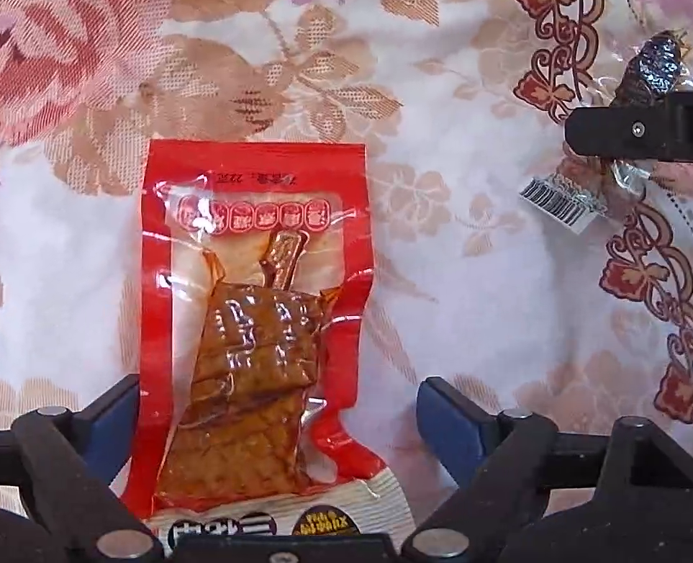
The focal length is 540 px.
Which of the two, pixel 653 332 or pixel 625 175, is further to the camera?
pixel 625 175

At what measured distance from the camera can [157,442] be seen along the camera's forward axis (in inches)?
5.18

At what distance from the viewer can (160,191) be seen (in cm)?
16.8

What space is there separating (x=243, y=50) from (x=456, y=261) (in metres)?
0.123

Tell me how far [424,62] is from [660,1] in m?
0.141

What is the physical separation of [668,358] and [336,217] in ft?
0.433

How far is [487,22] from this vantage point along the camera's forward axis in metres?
0.214

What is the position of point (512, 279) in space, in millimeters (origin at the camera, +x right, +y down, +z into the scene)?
(58, 0, 183)

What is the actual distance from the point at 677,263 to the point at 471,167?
0.099 m

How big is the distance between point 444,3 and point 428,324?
0.456 feet

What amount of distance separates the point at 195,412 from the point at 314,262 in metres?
0.056

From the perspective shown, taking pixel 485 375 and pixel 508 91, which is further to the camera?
pixel 508 91

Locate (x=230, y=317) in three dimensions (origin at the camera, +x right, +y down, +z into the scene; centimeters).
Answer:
(-3.2, 1.0, 14.7)

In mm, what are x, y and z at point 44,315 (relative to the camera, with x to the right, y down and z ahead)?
(-99, 12, 158)

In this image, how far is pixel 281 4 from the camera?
0.204m

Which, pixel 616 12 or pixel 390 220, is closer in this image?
pixel 390 220

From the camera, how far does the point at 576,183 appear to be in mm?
210

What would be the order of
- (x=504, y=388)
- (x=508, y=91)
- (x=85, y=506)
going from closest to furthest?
(x=85, y=506) → (x=504, y=388) → (x=508, y=91)

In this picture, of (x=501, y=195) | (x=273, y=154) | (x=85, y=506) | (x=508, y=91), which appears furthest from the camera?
(x=508, y=91)

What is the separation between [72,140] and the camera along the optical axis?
0.182 m

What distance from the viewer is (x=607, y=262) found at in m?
0.193

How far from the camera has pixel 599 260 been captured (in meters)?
0.193

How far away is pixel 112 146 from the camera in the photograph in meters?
0.186
